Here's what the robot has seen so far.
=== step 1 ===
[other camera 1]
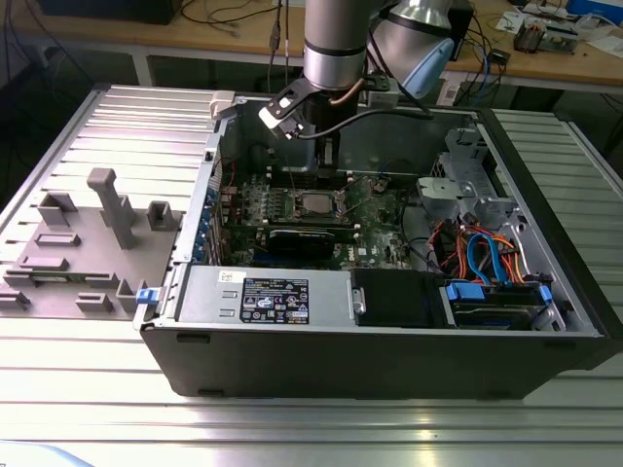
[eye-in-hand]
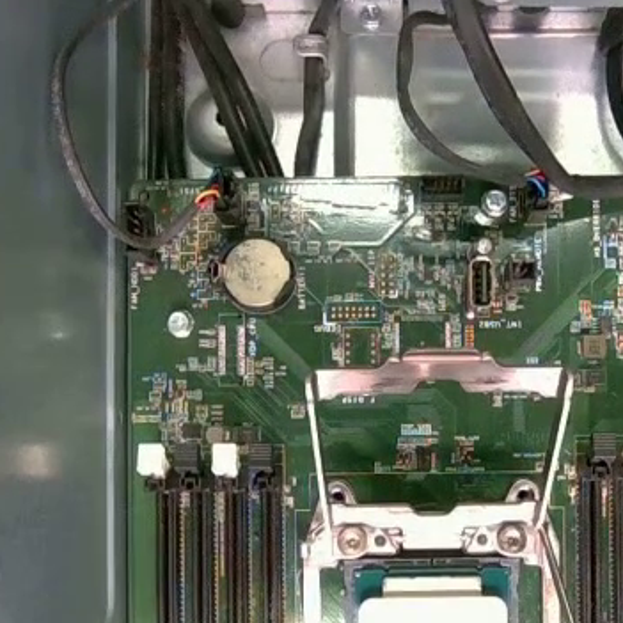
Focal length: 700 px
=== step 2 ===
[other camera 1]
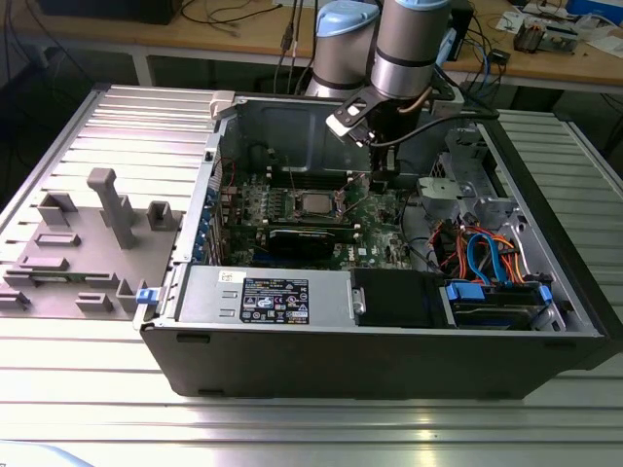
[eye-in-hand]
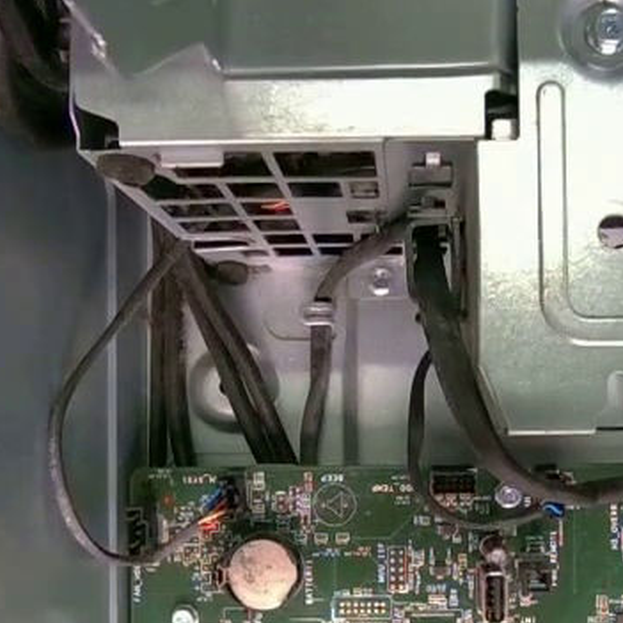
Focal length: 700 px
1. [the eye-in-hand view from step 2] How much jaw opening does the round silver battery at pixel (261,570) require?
2.2 centimetres.
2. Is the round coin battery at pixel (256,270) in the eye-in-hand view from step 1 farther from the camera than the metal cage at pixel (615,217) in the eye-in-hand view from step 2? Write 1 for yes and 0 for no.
1
